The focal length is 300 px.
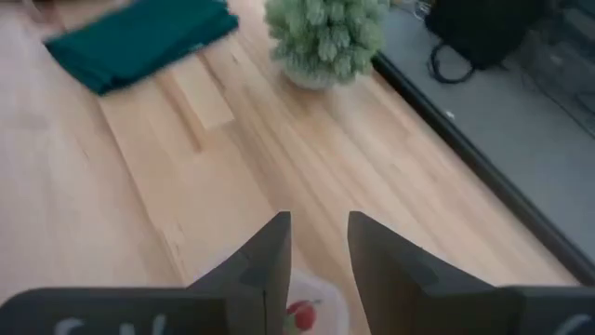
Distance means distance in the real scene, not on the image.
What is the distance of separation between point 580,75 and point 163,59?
2.925 metres

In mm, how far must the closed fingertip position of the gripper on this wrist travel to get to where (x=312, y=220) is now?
226

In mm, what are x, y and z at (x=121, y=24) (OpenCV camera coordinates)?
(-238, -198, 409)

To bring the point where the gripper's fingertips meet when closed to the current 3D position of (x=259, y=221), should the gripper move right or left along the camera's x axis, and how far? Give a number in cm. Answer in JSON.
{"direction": "left", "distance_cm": 4.8}

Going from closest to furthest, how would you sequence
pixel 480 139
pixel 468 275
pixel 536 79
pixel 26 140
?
pixel 468 275 < pixel 26 140 < pixel 480 139 < pixel 536 79

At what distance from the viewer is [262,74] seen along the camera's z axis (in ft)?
1.426

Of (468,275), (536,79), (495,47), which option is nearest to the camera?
(468,275)

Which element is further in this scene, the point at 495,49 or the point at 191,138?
the point at 495,49

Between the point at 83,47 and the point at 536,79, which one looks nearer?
the point at 83,47

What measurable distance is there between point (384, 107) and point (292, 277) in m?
0.305

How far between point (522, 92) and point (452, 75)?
53.8 cm

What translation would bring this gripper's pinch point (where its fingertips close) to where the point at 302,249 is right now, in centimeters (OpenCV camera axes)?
(-0.3, 6.4, 20.3)

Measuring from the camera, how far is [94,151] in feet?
1.053

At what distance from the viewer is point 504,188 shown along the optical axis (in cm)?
39.7

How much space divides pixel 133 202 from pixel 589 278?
522mm

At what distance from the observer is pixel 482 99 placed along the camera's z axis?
1.946 metres

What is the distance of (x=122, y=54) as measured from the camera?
1.244ft

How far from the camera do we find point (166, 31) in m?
0.419

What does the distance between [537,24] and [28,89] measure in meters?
2.959

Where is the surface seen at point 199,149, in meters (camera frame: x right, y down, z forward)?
(-0.111, -0.024, 0.349)

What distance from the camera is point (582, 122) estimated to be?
2.019 m

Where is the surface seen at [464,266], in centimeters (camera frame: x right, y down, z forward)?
(19.3, 11.0, 34.2)

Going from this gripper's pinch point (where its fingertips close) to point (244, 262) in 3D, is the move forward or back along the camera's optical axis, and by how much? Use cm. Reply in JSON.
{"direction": "back", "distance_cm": 4.2}

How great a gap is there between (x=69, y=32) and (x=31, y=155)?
18.2 cm

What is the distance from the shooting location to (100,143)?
327mm

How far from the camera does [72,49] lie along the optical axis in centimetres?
36.6

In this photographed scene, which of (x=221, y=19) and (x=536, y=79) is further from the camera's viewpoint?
(x=536, y=79)
